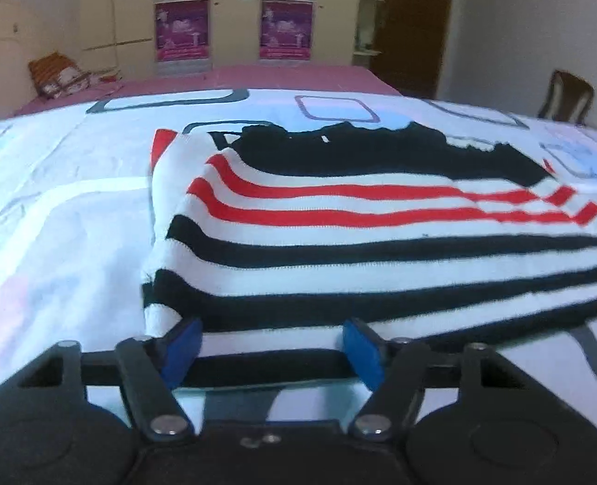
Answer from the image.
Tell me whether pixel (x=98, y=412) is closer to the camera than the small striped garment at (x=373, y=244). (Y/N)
Y
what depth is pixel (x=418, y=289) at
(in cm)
18.7 centimeters
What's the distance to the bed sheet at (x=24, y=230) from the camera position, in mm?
190 millimeters
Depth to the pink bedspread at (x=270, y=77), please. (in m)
1.567 meters
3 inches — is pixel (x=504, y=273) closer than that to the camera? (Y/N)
N
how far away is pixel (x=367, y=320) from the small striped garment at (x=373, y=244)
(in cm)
5.9 centimeters
